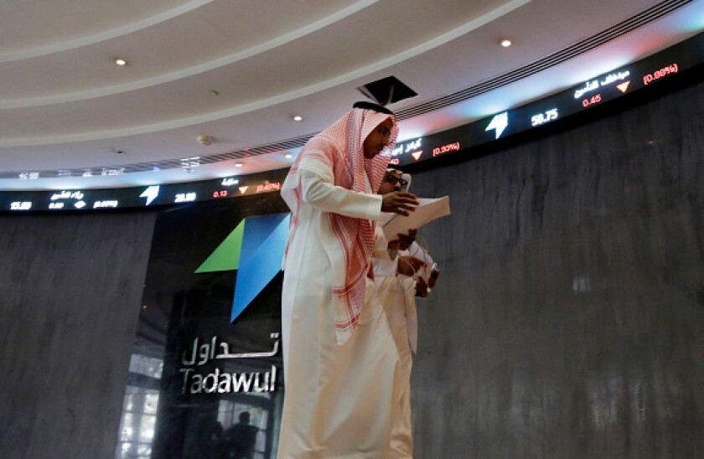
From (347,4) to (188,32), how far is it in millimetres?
1357

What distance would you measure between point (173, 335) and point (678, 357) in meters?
4.68

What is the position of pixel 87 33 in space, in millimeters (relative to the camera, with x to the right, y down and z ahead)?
(-2255, -1676, 5293)

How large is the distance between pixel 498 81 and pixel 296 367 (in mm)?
3829

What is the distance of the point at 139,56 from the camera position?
5348mm

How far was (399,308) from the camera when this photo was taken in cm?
218

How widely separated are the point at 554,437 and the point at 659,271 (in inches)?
51.1

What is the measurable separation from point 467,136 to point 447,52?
922 millimetres

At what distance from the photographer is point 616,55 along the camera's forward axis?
455 cm

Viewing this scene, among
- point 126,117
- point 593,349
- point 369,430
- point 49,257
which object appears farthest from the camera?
point 49,257

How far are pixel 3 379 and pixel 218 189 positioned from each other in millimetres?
3157

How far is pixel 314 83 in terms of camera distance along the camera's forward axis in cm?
546

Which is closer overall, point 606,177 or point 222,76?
point 606,177

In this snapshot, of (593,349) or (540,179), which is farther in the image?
(540,179)

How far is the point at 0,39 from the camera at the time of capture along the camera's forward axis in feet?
17.7

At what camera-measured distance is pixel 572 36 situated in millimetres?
4426

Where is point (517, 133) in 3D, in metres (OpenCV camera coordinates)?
(1.36, -0.79, 5.10)

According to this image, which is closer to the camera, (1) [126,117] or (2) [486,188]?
(2) [486,188]

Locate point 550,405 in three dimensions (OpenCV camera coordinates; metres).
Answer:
(1.36, 1.21, 4.25)

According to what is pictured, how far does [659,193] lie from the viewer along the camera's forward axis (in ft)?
13.8

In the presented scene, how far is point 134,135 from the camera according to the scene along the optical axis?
6.28 meters

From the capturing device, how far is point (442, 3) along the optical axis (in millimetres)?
4359

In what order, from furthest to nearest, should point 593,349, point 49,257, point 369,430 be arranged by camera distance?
point 49,257 → point 593,349 → point 369,430
